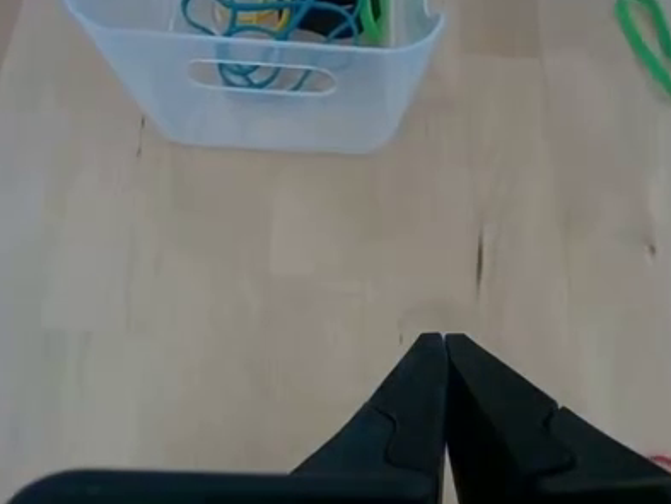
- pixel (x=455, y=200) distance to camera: 26.7 cm
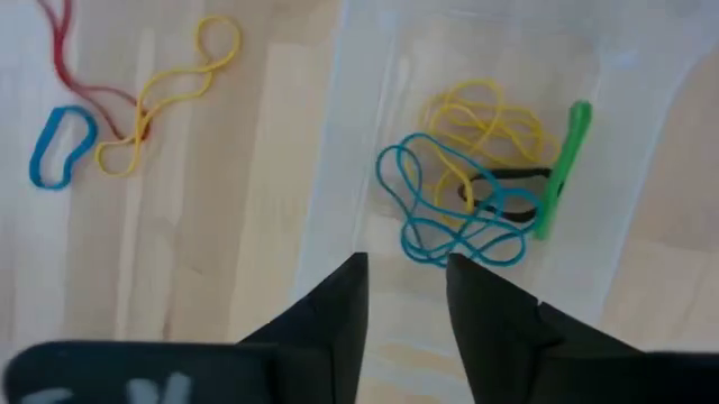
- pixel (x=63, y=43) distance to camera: 25.6 cm
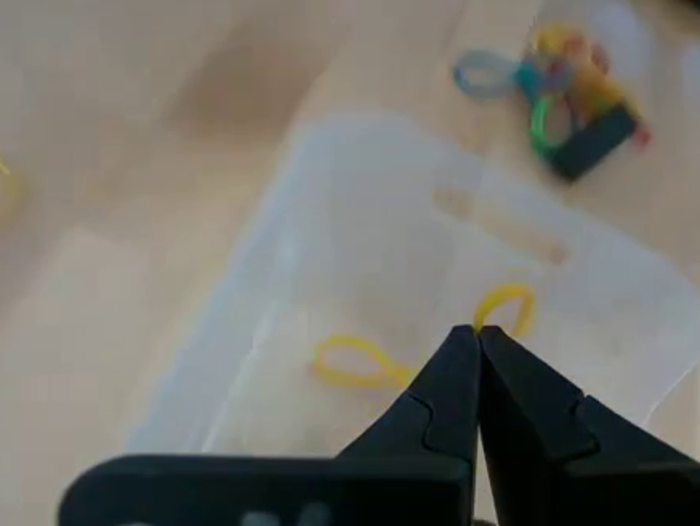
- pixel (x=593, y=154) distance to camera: 27.0 cm
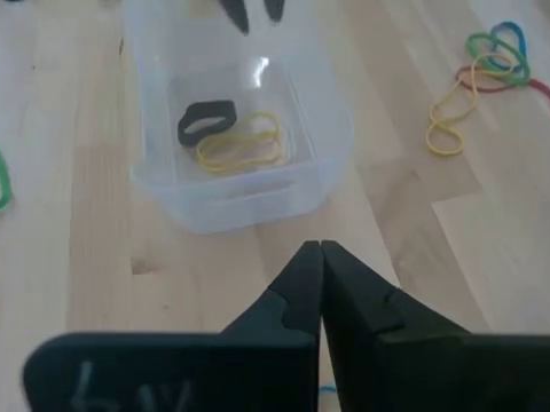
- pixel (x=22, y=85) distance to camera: 36.6 cm
